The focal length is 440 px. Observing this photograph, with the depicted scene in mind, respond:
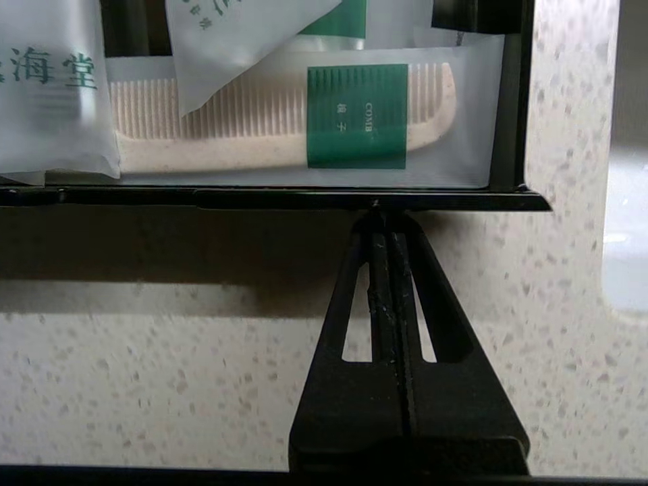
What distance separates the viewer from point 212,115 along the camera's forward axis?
126 millimetres

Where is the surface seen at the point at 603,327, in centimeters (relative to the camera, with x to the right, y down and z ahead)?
(10.2, 3.1, 15.4)

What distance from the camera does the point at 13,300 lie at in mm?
169

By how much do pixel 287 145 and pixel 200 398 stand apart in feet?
0.339

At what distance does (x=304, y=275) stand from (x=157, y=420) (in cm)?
8.0

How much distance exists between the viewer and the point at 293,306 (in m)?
0.162

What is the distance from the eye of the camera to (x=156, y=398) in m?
0.169

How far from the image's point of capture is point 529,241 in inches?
6.06

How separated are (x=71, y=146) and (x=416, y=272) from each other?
10.0 centimetres

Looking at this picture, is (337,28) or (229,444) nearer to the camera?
(337,28)

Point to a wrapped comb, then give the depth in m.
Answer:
[268, 128], 0.125 m

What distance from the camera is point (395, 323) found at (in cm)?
9.3

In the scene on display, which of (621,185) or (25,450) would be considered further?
(621,185)

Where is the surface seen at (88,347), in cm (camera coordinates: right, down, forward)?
(-8.8, 4.0, 16.9)

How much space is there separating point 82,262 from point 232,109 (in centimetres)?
8.7

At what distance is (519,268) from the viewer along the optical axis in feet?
0.508

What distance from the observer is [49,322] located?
169 mm
